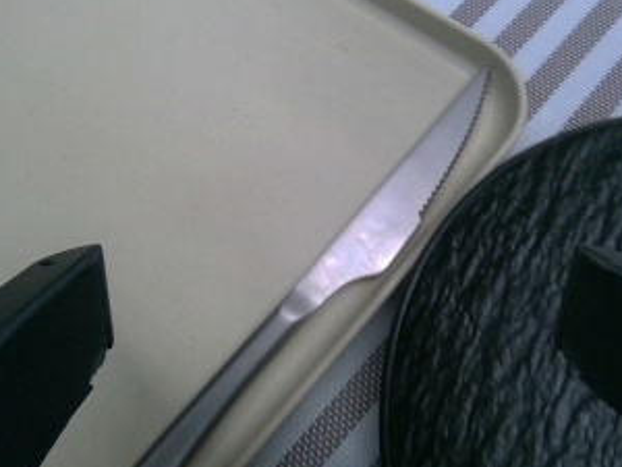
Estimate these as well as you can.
camera to the surface at 150,250 distance pls
(A) 11.2 cm
(B) 17.4 cm
(C) 7.2 cm
Answer: B
Judging by depth only, is the knife seen at 368,241 nearer to the viewer than the surface at 459,438?
(A) Yes
(B) No
Answer: B
What depth does the camera see the black plate seen at 492,287 at?
(A) 10.5 cm
(B) 7.4 cm
(C) 5.3 cm
(D) 14.8 cm
Answer: D
Which of the surface at 208,353 and the surface at 594,48 is the camera farther from?
(A) the surface at 208,353
(B) the surface at 594,48
Answer: B
Tell me the distance from the viewpoint to the surface at 419,202.
(A) 37.6 cm
(B) 17.4 cm
Answer: B
Which of the surface at 328,405 and the surface at 96,306 is the camera farther from?
(A) the surface at 328,405
(B) the surface at 96,306
Answer: A
